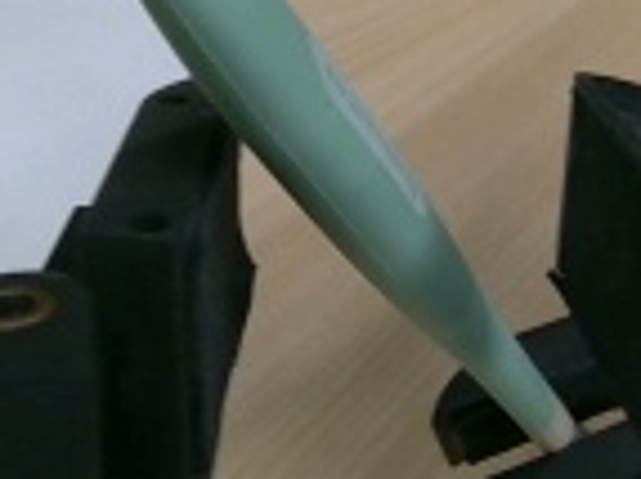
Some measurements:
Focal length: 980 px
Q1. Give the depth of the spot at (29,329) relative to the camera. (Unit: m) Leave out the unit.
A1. 0.071

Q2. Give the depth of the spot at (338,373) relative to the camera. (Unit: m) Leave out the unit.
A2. 0.225

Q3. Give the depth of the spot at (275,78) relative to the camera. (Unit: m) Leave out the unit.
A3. 0.084

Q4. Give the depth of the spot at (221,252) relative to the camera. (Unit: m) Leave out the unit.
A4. 0.091

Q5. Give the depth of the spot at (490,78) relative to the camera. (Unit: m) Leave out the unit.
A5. 0.315

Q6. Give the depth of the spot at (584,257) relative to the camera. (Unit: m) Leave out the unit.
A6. 0.105

